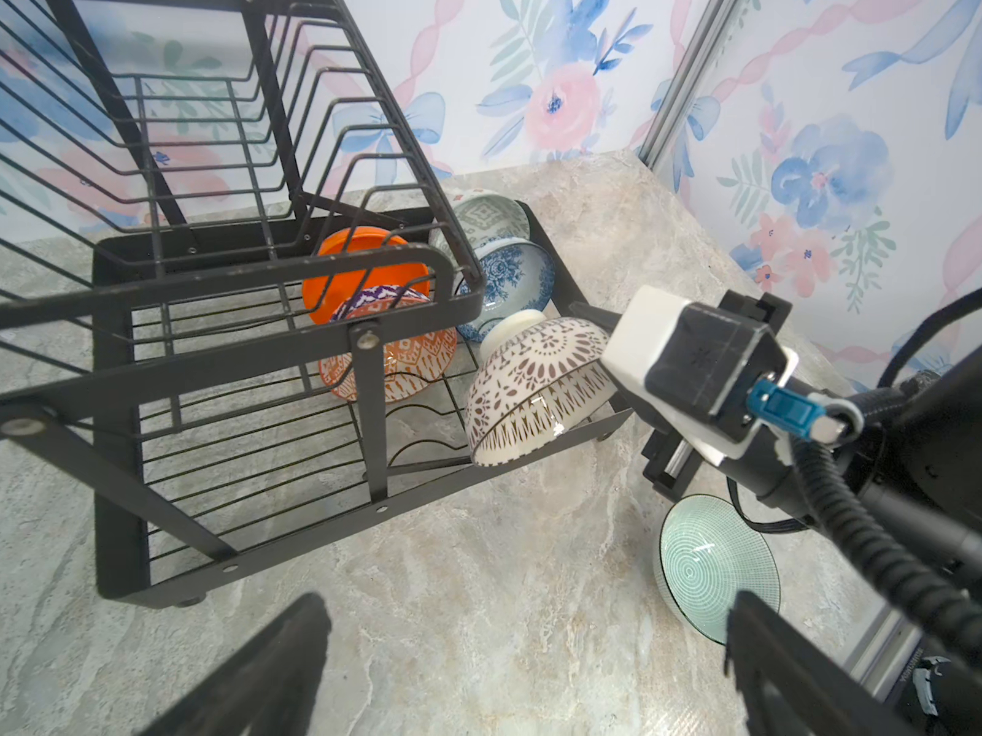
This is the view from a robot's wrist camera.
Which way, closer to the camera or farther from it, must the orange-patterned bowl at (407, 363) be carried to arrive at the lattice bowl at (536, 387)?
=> Closer
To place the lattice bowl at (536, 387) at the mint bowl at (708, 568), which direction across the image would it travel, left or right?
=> Right
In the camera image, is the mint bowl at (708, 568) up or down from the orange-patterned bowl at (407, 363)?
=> Down
